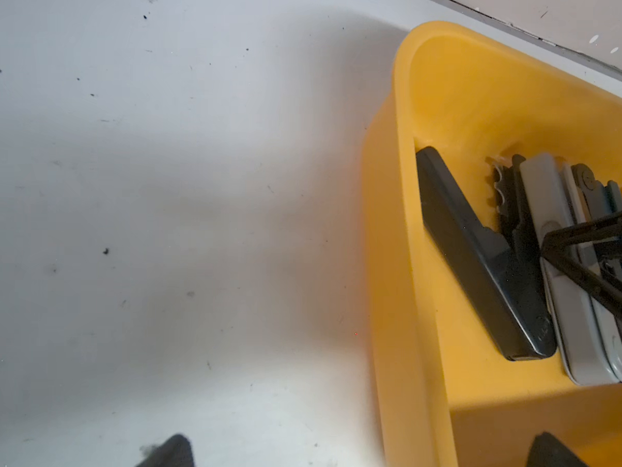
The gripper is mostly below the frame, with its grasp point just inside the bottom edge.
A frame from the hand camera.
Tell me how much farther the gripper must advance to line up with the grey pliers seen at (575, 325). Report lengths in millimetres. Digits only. 106
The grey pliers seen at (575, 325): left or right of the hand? right
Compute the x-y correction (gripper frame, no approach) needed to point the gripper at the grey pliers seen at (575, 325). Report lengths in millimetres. 130 to the right, 43 down
